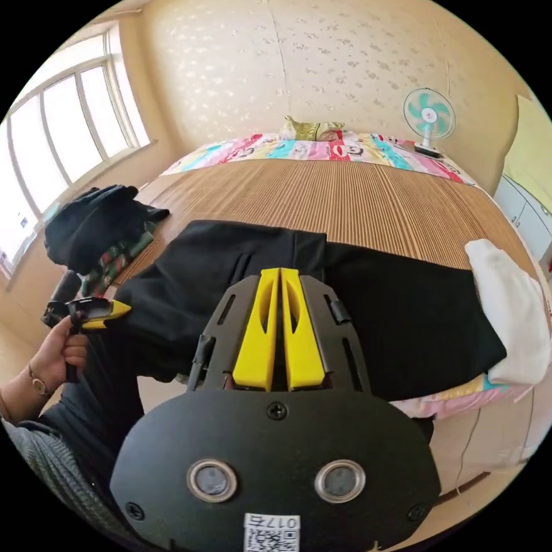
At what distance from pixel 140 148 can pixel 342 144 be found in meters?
1.909

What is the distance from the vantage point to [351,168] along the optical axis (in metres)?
0.683

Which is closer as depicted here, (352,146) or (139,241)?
(139,241)

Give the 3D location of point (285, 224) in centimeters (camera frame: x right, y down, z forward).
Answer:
(2.4, -14.0, 46.7)

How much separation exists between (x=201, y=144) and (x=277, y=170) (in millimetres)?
1488

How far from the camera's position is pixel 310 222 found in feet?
1.510

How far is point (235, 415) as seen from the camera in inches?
1.69

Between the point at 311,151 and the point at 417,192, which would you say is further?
the point at 311,151

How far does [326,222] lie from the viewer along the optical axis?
0.454 metres

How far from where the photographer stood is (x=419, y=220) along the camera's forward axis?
1.364 feet

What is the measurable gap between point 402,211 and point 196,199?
0.767 meters

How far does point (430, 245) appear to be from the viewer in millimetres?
355

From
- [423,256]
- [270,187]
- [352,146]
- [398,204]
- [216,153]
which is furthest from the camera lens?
[216,153]

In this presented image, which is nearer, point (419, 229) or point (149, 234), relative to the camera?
point (419, 229)

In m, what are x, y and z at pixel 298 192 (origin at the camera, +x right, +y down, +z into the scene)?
(0.079, -0.289, 0.575)

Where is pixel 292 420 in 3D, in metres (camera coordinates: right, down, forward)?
(0.005, 0.042, 0.042)

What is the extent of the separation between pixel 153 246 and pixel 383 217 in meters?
0.720

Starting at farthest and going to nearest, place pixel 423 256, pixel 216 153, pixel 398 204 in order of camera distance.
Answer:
pixel 216 153 → pixel 398 204 → pixel 423 256

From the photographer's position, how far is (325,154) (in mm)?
875

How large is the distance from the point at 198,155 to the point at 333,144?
1.102 m

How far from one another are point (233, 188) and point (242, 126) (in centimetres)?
127.4

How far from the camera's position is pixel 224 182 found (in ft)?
2.375

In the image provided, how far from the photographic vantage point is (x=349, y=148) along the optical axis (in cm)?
87.3
